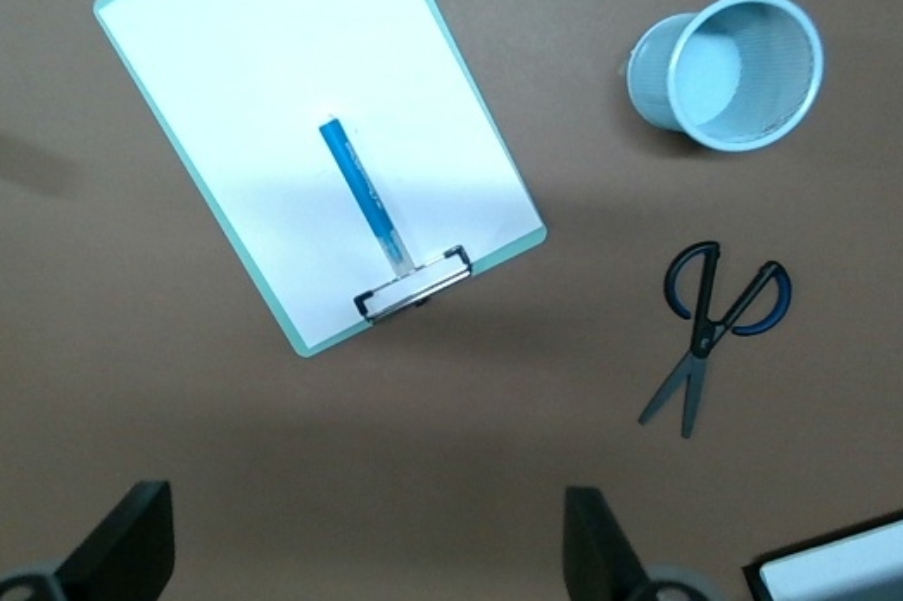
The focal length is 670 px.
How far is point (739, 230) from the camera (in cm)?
50.7
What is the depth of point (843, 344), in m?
0.524
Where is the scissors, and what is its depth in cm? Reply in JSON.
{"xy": [708, 330], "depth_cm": 52.1}
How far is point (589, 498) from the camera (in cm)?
13.9
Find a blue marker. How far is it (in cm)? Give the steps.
Position in the image: (332, 132)
Edges: (328, 123), (407, 273)
Span in the image = √((407 - 328)² + (273 - 123)²) = 170 px
Actual span ≈ 12.8 cm
Distance from the camera = focal length × actual span / span in the image = 670 × 12.8 / 170 = 50.4 cm
